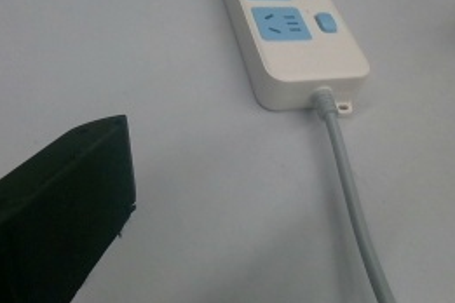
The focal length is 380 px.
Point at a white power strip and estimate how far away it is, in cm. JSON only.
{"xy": [304, 56], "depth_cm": 23.3}
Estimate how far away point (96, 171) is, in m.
0.07
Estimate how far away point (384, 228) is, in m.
0.20
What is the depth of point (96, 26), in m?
0.25
